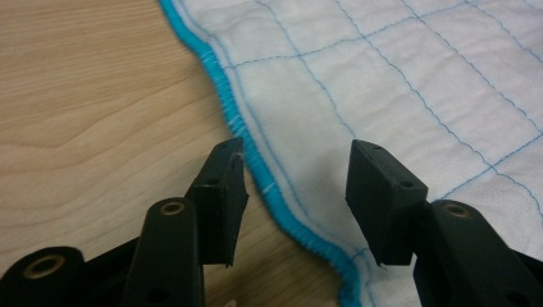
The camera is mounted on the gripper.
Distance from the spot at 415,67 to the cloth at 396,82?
0.017m
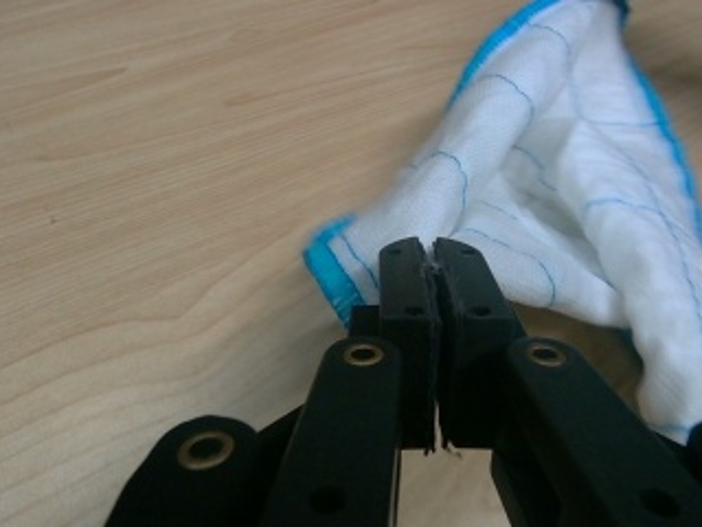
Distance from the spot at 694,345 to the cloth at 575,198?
0.065m
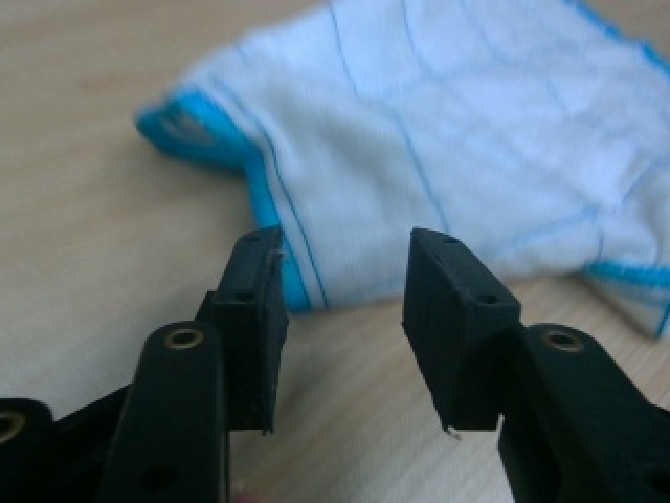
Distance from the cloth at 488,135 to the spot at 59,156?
0.162m
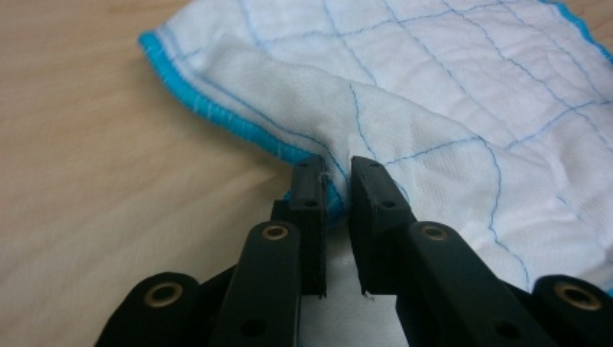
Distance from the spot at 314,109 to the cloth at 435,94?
0.079m
